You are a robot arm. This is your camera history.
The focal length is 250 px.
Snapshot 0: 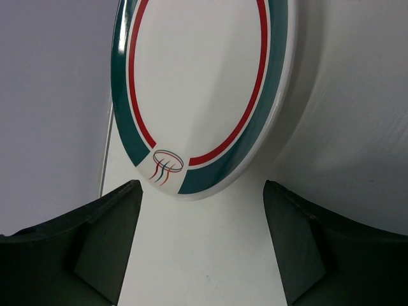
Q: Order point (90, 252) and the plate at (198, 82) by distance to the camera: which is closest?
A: Point (90, 252).
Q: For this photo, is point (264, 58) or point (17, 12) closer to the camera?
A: Point (264, 58).
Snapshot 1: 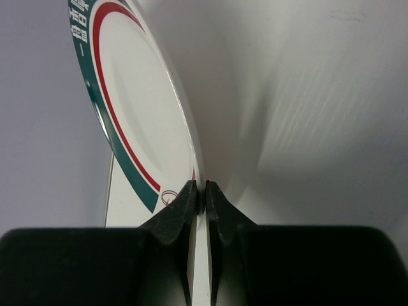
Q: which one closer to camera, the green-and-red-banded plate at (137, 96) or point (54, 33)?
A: The green-and-red-banded plate at (137, 96).
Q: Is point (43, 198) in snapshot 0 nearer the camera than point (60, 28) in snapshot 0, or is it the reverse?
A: Point (60, 28) in snapshot 0.
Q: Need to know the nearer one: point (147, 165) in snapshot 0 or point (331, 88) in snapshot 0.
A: Point (331, 88) in snapshot 0.
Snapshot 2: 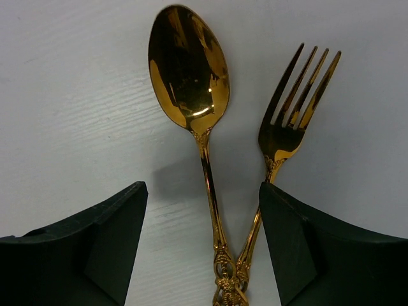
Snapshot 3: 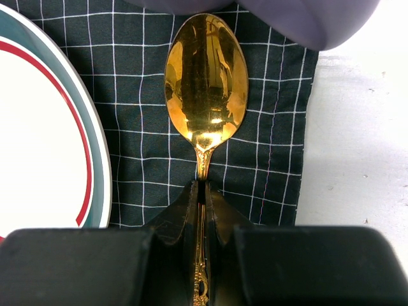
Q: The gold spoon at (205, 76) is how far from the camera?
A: 0.116 metres.
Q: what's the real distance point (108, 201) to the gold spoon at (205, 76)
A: 0.090 metres.
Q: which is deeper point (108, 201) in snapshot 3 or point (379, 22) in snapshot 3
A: Point (108, 201) in snapshot 3.
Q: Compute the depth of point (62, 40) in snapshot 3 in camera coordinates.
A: 0.148 metres.
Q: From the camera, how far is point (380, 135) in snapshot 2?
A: 0.148 metres.
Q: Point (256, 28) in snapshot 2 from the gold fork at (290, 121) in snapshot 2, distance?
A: 0.056 metres.
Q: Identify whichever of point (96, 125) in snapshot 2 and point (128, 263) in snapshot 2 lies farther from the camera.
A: Point (96, 125) in snapshot 2.
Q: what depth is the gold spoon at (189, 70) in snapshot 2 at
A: 0.130 metres.
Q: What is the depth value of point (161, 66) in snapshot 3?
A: 0.134 metres.
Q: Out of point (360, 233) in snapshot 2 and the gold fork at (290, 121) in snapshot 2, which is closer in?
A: Point (360, 233) in snapshot 2.
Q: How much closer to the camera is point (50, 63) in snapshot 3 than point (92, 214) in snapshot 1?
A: 0.287 metres.
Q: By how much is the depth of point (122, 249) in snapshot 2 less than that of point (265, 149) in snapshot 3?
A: 0.026 metres.
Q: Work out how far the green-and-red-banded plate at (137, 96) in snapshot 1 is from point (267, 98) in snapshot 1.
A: 0.109 metres.
